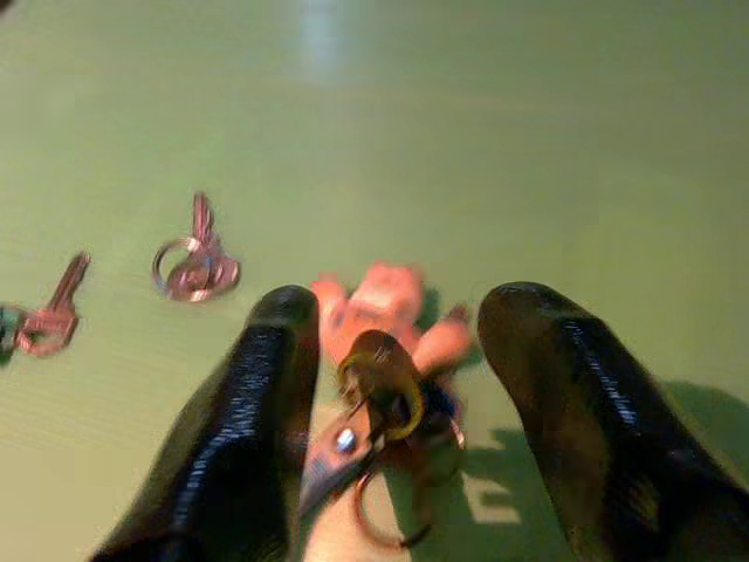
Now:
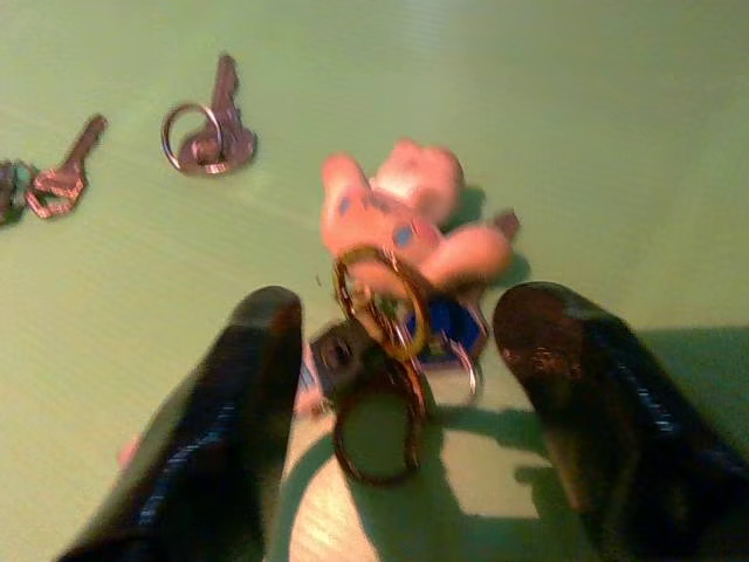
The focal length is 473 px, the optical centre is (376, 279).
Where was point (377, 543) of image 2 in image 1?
out of view
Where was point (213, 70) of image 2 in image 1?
[190, 207]
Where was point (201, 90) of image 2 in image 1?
[181, 225]
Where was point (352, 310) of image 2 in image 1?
[358, 402]
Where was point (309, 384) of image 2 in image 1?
[324, 467]
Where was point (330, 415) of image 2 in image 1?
[346, 494]
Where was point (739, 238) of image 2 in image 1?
[623, 306]
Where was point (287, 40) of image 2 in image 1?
[253, 177]
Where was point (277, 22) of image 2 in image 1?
[242, 163]
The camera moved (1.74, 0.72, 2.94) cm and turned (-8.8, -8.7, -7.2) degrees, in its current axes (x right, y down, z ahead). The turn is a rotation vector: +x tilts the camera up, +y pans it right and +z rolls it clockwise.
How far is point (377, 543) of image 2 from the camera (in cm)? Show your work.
In image 1: out of view, so can't triangulate
Depth by eye ≈ 10.3 cm
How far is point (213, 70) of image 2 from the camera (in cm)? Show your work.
In image 1: (190, 207)
Lens distortion: small
With the camera's turn undone = (190, 207) rotated by (8.8, 8.7, 7.2) degrees = (278, 117)
Shift in x = 278 − 213 = 65 px
Pixels from centre = 278 − 376 = -98 px
Depth = (focal length × move right − pixels from centre × move ahead) / shift = (473 × 1.74 − (-98) × 2.94) / 65 = (823.02 − (-288.12)) / 65 = 1111.14 / 65 = 17.1 cm
